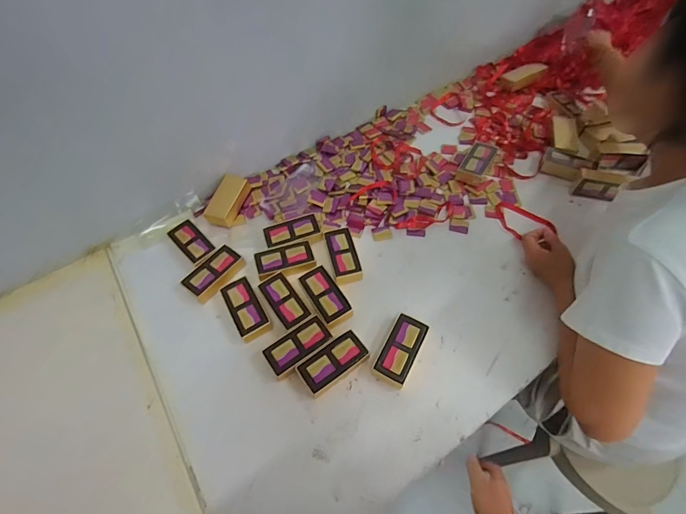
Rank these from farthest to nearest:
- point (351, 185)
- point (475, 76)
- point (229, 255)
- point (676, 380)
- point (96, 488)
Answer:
point (475, 76) > point (351, 185) > point (229, 255) > point (96, 488) > point (676, 380)

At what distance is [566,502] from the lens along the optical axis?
41.19 inches

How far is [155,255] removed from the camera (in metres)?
0.72

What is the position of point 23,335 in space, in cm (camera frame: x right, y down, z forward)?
(-57.7, 14.2, 63.4)

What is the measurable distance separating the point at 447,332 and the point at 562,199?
436 mm

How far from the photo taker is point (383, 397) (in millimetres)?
571

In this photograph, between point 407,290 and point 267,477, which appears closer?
point 267,477

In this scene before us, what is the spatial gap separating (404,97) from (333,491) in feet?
3.43

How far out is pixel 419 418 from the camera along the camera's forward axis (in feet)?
1.81

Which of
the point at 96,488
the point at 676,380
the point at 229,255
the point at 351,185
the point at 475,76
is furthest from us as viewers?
the point at 475,76

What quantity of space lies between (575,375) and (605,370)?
0.153 ft

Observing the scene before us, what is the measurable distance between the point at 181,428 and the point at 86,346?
0.24 metres

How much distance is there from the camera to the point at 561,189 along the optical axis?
2.618 feet

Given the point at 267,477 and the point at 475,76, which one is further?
the point at 475,76

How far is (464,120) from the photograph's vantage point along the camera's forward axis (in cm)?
94.0

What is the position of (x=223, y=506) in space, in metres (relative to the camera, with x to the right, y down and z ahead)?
(-0.170, 0.357, 0.502)

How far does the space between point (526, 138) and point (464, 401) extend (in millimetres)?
677

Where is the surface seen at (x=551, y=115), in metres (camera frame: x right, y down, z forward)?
(0.552, -0.376, 0.929)

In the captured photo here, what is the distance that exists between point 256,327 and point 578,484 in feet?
2.57

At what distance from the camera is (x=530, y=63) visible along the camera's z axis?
1015 mm

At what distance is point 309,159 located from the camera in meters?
0.86

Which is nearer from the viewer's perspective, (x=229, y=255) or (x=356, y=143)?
(x=229, y=255)

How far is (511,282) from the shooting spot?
2.199 ft
